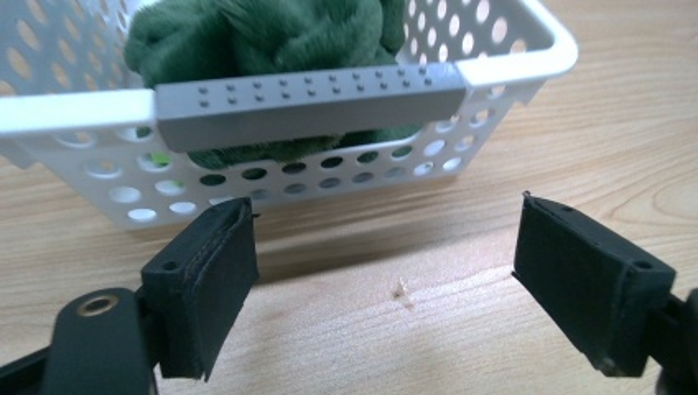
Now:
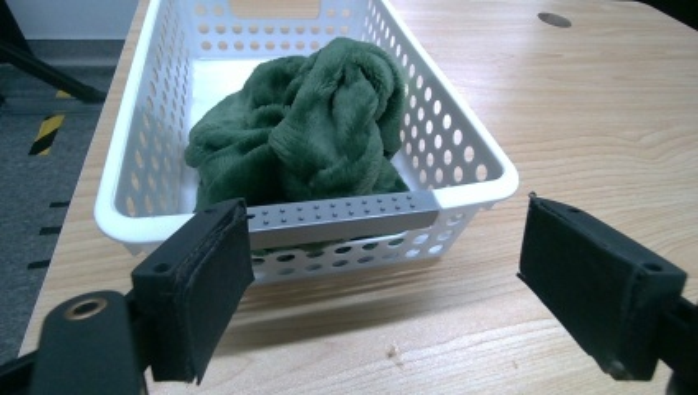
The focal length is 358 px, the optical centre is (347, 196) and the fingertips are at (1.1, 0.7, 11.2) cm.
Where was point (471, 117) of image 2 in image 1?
out of view
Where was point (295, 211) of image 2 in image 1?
[251, 88]
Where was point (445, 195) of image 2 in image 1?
[474, 69]
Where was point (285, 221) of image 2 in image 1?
[235, 102]
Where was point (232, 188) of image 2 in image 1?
[173, 79]
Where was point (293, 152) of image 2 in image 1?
[250, 10]
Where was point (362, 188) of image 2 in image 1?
[354, 65]
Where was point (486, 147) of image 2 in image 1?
[527, 12]
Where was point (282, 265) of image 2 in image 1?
[251, 186]
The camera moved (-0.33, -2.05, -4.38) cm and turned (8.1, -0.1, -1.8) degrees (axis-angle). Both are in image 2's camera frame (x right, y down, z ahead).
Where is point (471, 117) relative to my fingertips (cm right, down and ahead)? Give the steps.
Match in image 1: out of view, so can't triangulate
Estimated depth ≈ 18.9 cm
Right of the camera = (x − centre x) × depth / focal length = (471 − 347) × 18.9 / 358 = 6.5 cm
Down from the camera = (y − centre y) × depth / focal length = (117 − 196) × 18.9 / 358 = -4.2 cm
Offset = (right, down, depth) − fingertips = (6.5, -4.2, 18.9) − (1.1, 0.7, 11.2) = (5.4, -4.9, 7.7) cm
Between the fingers? no
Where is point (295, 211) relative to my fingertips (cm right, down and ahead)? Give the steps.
Match in image 1: (251, 88)
Lens distortion: small
With the camera's turn undone = (251, 88) rotated by (-8.1, 0.1, 1.8) degrees = (257, 139)
Shift in y = 139 − 211 = -72 px
Pixels from centre = 139 − 196 = -57 px
Depth = (focal length × move down − pixels from centre × move ahead) / shift = (358 × (-2.05) − (-57) × (-4.38)) / (-72) = (-733.9 − 249.66) / (-72) = -983.56 / (-72) = 13.7 cm
Right of the camera = (x − centre x) × depth / focal length = (295 − 347) × 13.7 / 358 = -2.0 cm
Down from the camera = (y − centre y) × depth / focal length = (211 − 196) × 13.7 / 358 = 0.6 cm
Offset = (right, down, depth) − fingertips = (-2.0, 0.6, 13.7) − (1.1, 0.7, 11.2) = (-3.1, -0.1, 2.5) cm
Between the fingers? no
